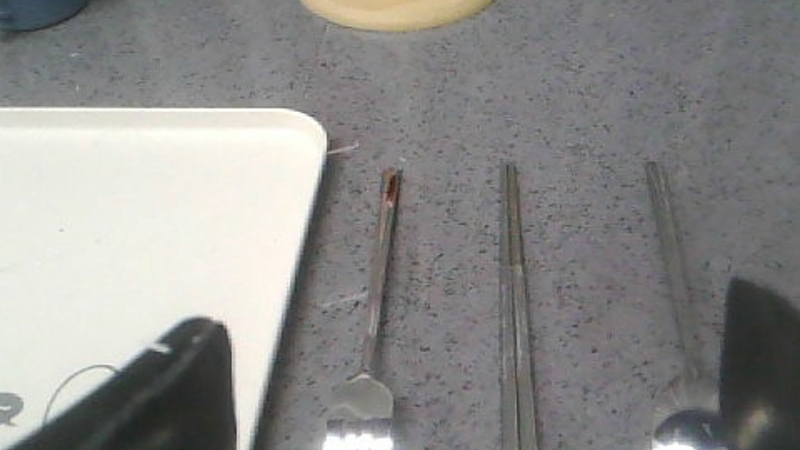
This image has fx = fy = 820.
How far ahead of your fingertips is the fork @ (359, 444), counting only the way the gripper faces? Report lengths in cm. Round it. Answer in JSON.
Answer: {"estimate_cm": 15}
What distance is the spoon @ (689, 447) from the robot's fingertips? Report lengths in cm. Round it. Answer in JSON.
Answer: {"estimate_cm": 22}
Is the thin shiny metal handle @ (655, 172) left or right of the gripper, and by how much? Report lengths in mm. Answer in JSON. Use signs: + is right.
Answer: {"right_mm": 93}
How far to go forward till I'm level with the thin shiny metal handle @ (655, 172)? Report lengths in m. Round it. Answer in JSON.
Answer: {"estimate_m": 0.30}
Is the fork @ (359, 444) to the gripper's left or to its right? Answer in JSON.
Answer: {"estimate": "left"}
